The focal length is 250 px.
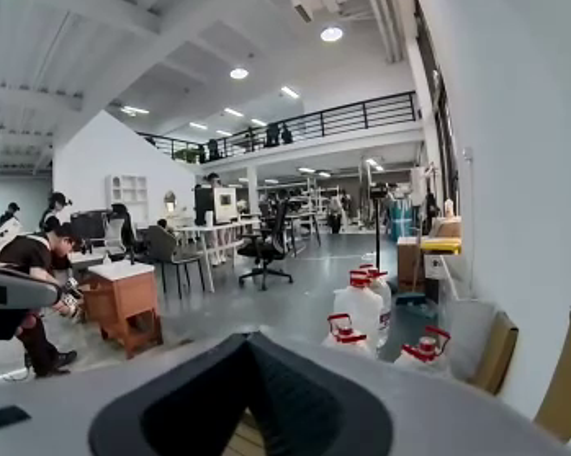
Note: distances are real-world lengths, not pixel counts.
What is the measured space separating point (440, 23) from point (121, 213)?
4741 mm

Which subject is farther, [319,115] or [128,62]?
[319,115]

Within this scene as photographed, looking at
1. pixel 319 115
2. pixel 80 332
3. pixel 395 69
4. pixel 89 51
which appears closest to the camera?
pixel 89 51

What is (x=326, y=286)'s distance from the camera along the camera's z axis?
2.90 metres

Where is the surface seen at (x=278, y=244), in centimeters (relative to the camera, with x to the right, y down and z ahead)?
(-7.5, 19.6, 294.3)

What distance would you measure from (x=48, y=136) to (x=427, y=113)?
7.91 meters

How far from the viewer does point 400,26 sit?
428.1 cm

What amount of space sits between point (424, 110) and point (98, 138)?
24.164 feet

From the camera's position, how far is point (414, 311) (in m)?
2.04

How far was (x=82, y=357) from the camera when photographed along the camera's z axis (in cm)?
168.6

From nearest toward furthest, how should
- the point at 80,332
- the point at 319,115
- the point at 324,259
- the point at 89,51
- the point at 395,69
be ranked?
the point at 89,51, the point at 80,332, the point at 324,259, the point at 395,69, the point at 319,115

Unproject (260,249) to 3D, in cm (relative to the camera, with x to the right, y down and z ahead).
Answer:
(-29.5, 26.1, 299.3)

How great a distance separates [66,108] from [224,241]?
291.4 centimetres

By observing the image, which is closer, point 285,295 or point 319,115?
point 285,295

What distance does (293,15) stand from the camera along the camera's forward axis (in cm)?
441.4

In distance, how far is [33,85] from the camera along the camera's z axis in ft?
5.72

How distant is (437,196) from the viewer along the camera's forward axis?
4.85 m

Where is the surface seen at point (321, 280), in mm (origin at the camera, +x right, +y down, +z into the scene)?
(465, 667, 3150)

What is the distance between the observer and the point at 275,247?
9.570ft

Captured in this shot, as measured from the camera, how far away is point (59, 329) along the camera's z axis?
6.835ft

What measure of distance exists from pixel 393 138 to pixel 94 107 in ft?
20.86

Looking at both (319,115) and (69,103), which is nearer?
(69,103)

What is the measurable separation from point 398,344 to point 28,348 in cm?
283.4
